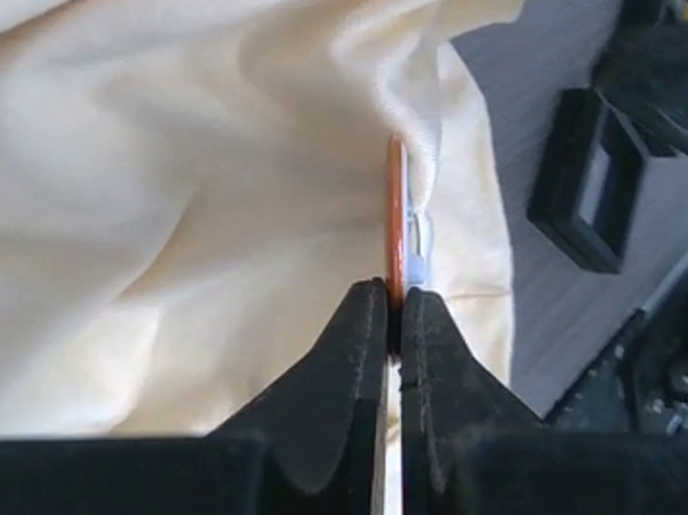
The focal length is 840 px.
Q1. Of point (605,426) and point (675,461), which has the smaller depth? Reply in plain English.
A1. The nearer one is point (675,461).

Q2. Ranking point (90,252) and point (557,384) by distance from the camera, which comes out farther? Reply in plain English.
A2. Point (557,384), by depth.

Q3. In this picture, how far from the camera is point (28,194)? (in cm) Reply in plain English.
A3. 17.8 cm from the camera.

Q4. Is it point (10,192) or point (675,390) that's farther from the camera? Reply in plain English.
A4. Point (675,390) is more distant.

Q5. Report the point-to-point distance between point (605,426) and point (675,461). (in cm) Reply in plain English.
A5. Approximately 45.3 cm.

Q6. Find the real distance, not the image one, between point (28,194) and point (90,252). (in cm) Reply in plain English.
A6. I'd say 2.4 cm.

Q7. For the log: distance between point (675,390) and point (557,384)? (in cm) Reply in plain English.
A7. It comes to 13.3 cm.

